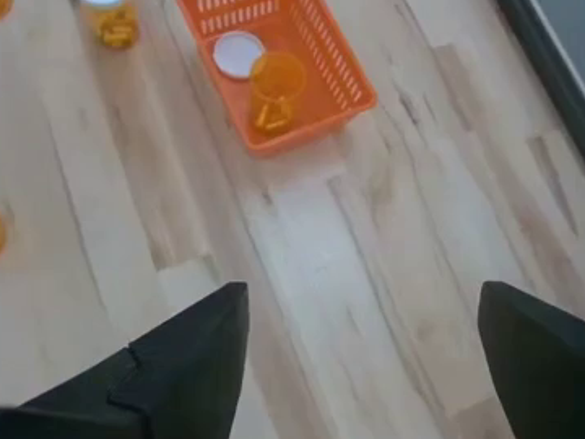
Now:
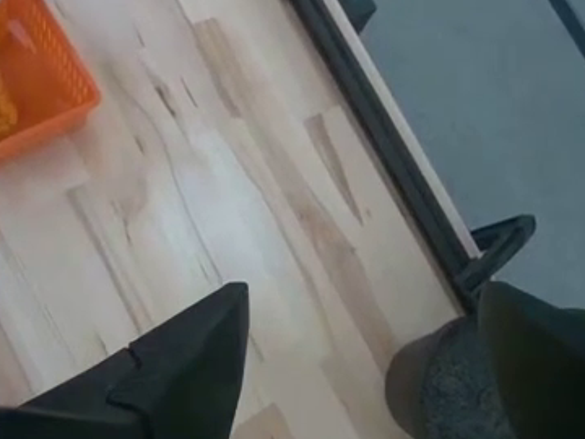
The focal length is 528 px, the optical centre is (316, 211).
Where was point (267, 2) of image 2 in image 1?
[495, 33]
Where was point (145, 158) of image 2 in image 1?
[391, 158]
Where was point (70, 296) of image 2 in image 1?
[327, 269]
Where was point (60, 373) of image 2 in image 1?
[316, 334]
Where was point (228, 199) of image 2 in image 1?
[459, 201]
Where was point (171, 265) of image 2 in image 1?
[410, 254]
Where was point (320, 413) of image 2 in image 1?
hidden
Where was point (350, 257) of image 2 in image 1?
[567, 268]
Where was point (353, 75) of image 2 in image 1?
[574, 101]
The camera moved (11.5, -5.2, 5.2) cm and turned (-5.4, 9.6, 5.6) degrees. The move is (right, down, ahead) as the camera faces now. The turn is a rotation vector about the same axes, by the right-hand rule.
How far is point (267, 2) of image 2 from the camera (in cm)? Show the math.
Same point in image 1: (495, 33)
Lens distortion: small
With the camera's turn undone = (495, 33) rotated by (5.4, -9.6, -5.6) degrees = (385, -29)
Shift in x = 385 - 267 = 118 px
Pixels from centre = 385 - 316 = 69 px
Depth = (focal length * move right - pixels from centre * move ahead) / shift = (528 * 11.5 - 69 * 5.2) / 118 = (6072 - 358.8) / 118 = 5713.2 / 118 = 48.4 cm
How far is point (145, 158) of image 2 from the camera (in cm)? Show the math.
Same point in image 1: (391, 158)
Lens distortion: small
With the camera's turn undone = (391, 158) rotated by (5.4, -9.6, -5.6) degrees = (295, 105)
Shift in x = 295 - 145 = 150 px
Pixels from centre = 295 - 316 = -21 px
Depth = (focal length * move right - pixels from centre * move ahead) / shift = (528 * 11.5 - (-21) * 5.2) / 150 = (6072 - (-109.2)) / 150 = 6181.2 / 150 = 41.2 cm
